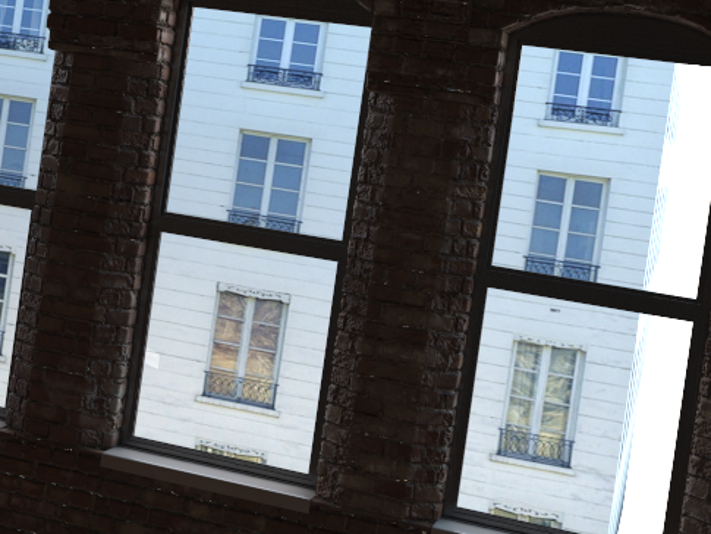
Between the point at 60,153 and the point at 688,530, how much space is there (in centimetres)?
302

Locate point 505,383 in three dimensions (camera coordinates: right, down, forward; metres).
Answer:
(0.61, 0.47, 5.41)

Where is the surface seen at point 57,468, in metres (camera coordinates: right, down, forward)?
(-1.30, 0.88, 5.76)

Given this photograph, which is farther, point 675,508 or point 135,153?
point 135,153

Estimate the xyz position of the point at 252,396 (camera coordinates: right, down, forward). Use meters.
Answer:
(-0.45, 0.56, 5.69)

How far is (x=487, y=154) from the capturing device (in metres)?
5.27

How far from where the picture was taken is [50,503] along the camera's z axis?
19.0 feet

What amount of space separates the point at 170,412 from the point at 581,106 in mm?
2225

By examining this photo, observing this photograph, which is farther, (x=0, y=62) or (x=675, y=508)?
(x=0, y=62)

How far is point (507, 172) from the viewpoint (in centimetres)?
537

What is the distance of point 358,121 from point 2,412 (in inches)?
83.9

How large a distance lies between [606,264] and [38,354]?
2.48 m

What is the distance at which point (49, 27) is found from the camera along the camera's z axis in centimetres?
559

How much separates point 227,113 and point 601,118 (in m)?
1.61

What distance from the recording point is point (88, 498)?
573 cm

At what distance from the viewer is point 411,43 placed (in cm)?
519

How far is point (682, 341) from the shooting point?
17.1 feet

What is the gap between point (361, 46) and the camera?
5.49 meters

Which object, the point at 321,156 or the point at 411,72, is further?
the point at 321,156

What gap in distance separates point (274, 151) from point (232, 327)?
79 centimetres

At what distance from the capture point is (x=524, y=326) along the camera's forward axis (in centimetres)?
538
